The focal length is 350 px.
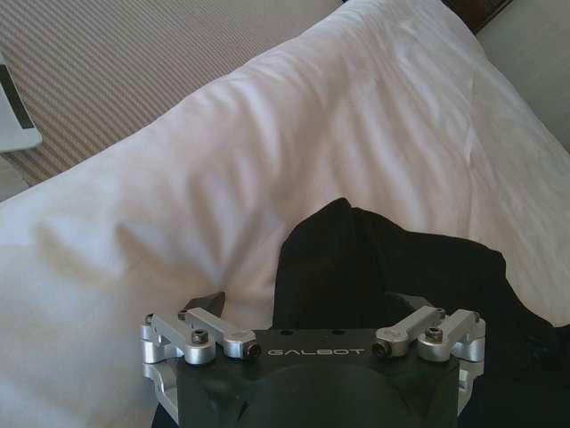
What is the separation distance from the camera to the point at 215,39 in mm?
636

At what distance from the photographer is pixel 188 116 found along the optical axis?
274 mm

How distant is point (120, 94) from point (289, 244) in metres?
0.347

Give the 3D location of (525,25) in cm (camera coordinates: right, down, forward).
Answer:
(179.8, -144.5, 260.8)

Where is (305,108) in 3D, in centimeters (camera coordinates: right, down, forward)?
(2.0, -10.9, 34.9)

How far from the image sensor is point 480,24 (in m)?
2.330

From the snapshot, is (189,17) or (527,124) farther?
(527,124)

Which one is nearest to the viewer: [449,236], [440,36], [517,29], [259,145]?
[259,145]

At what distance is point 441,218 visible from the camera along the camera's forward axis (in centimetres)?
38.0

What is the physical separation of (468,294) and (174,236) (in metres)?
0.264

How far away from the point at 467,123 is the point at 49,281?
25.69 inches

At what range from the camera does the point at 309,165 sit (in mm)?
305

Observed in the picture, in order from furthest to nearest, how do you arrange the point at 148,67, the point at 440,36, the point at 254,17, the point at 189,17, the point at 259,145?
the point at 440,36, the point at 254,17, the point at 189,17, the point at 148,67, the point at 259,145

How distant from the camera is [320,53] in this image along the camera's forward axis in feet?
1.437

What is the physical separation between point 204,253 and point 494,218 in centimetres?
41.4

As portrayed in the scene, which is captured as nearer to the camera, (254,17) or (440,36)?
(254,17)

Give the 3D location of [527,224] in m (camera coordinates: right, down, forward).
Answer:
(0.380, 0.009, 0.547)

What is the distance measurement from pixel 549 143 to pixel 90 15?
3.853 feet

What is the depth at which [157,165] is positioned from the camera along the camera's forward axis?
0.712 ft

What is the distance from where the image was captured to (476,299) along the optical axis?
0.318m

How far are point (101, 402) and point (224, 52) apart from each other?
0.621 metres

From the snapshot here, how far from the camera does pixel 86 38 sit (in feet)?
1.505

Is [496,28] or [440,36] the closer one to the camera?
[440,36]
